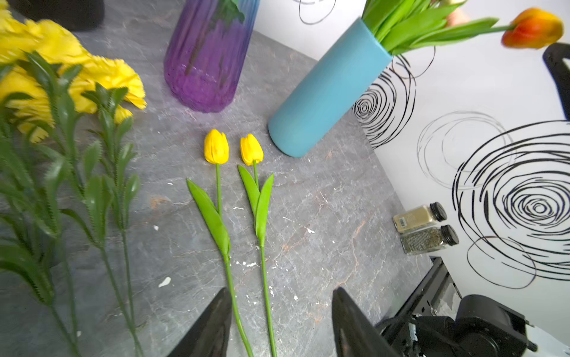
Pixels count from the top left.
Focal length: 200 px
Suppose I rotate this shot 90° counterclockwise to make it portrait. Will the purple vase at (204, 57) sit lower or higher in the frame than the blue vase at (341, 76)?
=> Lower.
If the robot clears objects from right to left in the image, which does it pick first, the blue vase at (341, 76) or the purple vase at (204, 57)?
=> The blue vase.
